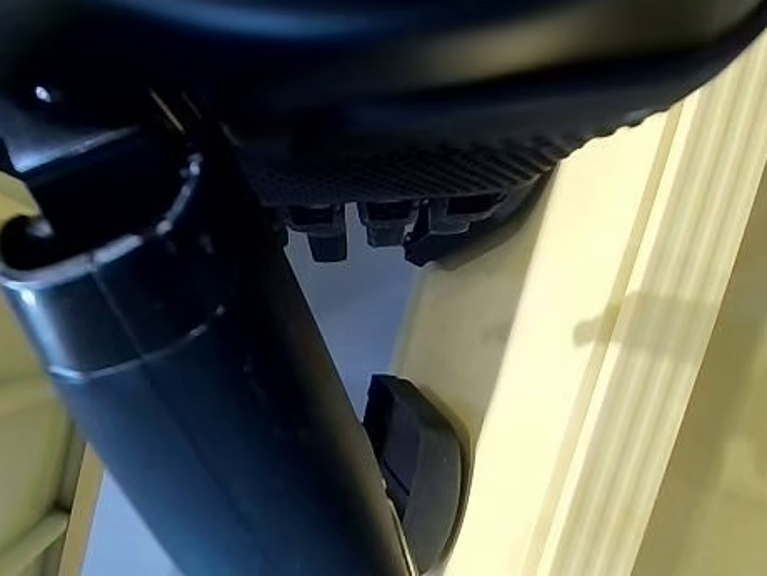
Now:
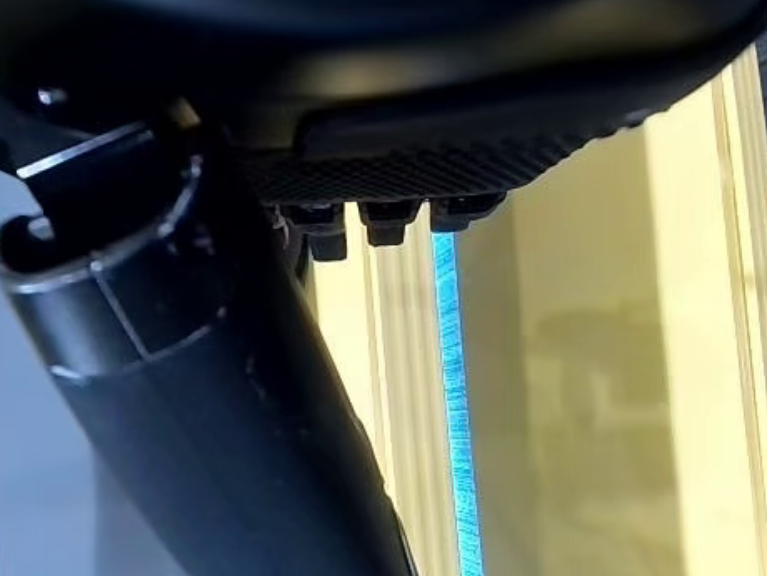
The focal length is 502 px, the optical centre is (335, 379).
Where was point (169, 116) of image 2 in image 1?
on the gripper
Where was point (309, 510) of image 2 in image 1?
on the gripper
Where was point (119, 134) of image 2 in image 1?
on the gripper
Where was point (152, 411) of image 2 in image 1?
on the gripper
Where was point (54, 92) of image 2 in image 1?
on the gripper
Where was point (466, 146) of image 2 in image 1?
on the gripper
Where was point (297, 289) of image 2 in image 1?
on the gripper
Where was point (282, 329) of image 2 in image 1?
on the gripper
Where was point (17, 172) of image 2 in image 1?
on the gripper
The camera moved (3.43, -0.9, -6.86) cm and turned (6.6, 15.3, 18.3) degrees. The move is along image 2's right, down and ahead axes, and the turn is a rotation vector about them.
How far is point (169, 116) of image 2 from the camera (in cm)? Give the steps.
Same point in image 1: it moves with the camera, so can't triangulate
Depth ≈ 5.1 cm
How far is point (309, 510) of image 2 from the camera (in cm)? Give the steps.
Same point in image 1: it moves with the camera, so can't triangulate
Depth ≈ 6.4 cm
